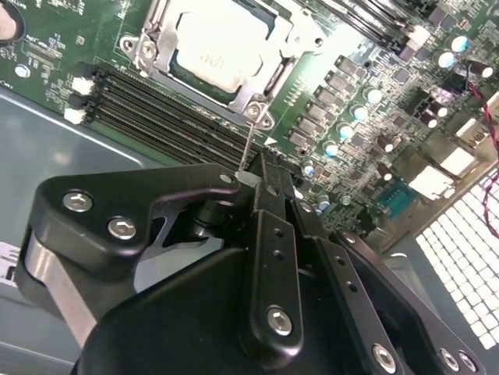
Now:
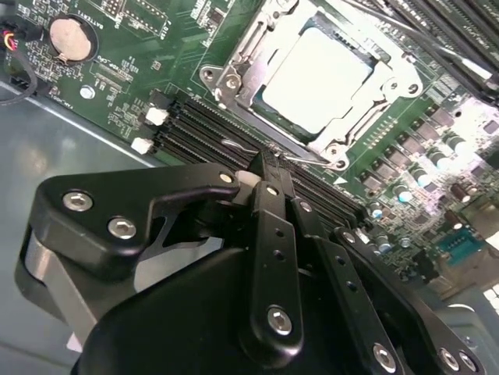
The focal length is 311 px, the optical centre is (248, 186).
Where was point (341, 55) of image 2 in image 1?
[240, 13]
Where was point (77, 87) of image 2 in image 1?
[13, 66]
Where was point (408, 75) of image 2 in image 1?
[312, 29]
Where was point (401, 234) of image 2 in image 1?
[340, 192]
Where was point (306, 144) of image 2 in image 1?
[227, 105]
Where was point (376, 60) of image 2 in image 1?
[275, 16]
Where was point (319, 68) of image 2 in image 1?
[223, 28]
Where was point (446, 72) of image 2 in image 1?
[346, 24]
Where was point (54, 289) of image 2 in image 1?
on the gripper
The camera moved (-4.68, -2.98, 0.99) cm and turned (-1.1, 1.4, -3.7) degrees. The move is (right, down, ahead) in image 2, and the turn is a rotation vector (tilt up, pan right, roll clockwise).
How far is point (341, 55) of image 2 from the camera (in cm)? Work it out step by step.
In image 1: (240, 13)
Lens distortion: small
Without the rotation = (240, 13) rotated by (1.1, -1.4, 3.7) degrees = (244, 5)
Parallax in x = 244 − 341 = -97 px
Pixels from centre = 244 − 248 = -4 px
Depth = (focal length × move right − pixels from centre × move ahead) ÷ parallax = (311 × (-4.68) − (-4) × 0.99) ÷ (-97) = (-1455.48 − (-3.96)) ÷ (-97) = -1451.52 ÷ (-97) = 15.0 cm
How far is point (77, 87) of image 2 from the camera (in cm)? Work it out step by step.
In image 1: (13, 66)
Lens distortion: small
Without the rotation = (13, 66) rotated by (1.1, -1.4, 3.7) degrees = (8, 41)
Parallax in x = 8 − 77 = -69 px
Pixels from centre = 8 − 248 = -240 px
Depth = (focal length × move right − pixels from centre × move ahead) ÷ parallax = (311 × (-4.68) − (-240) × 0.99) ÷ (-69) = (-1455.48 − (-237.6)) ÷ (-69) = -1217.88 ÷ (-69) = 17.7 cm
